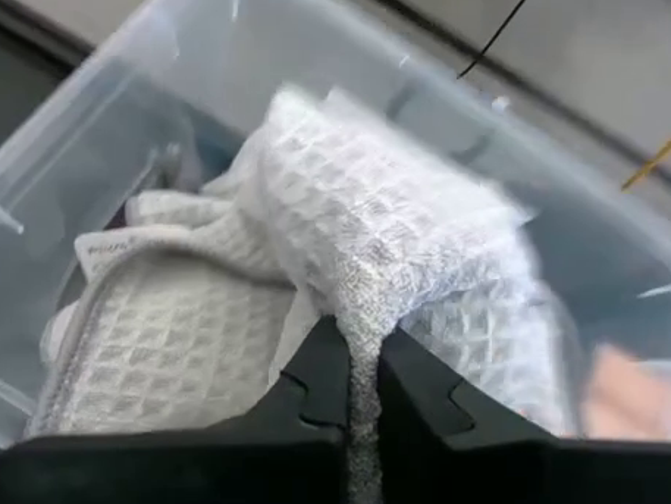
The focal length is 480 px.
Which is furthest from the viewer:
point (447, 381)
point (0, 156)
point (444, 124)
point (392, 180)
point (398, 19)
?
point (398, 19)

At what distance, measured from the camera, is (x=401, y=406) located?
7.3 centimetres

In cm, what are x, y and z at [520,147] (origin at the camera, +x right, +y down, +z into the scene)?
(7.4, -4.2, 19.3)

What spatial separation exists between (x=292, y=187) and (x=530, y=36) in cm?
189.3

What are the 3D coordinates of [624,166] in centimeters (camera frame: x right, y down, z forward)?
(98.7, -29.1, 164.9)

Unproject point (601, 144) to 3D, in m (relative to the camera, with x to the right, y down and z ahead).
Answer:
(0.906, -0.367, 1.647)

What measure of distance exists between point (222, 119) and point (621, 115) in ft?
6.187

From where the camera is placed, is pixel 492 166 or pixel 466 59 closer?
pixel 492 166

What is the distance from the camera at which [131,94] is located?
17.8cm

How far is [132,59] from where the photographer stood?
169 mm

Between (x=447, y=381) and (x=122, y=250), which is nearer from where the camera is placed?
(x=447, y=381)

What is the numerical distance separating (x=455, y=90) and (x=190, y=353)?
0.466 feet

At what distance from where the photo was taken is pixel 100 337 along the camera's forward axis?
0.146 m

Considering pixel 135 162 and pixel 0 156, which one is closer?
pixel 0 156

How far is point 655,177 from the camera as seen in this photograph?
1683 millimetres

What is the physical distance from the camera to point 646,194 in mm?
1645

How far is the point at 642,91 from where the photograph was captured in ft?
5.855

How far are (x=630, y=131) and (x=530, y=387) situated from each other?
6.363 feet

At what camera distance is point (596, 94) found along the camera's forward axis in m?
1.712

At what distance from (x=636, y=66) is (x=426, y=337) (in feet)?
7.087

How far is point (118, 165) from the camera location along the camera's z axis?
19.7cm

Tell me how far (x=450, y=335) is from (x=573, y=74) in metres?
1.909

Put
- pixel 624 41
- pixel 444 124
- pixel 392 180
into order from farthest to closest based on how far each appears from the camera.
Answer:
pixel 624 41, pixel 444 124, pixel 392 180
